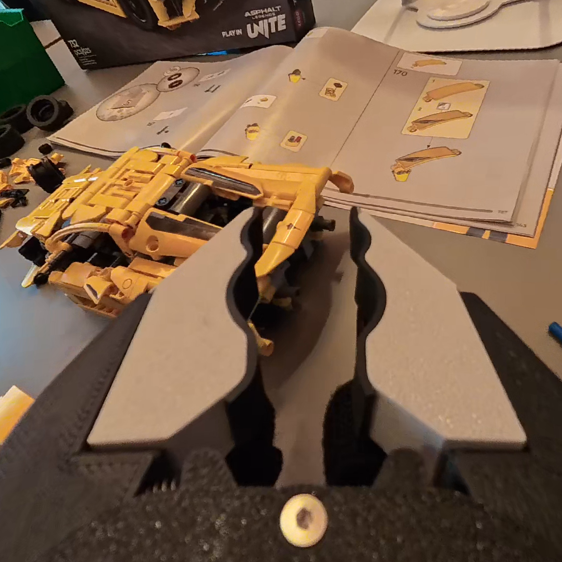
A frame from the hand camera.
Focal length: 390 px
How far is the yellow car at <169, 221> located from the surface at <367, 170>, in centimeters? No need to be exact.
Around 15 cm
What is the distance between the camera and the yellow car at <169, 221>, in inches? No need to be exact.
Around 8 in
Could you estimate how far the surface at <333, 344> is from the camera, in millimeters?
Around 207 mm
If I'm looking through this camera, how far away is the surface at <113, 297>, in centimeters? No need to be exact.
Around 22 cm
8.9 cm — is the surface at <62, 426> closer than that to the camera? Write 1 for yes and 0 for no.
1
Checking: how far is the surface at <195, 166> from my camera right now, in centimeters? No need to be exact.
Around 23 cm
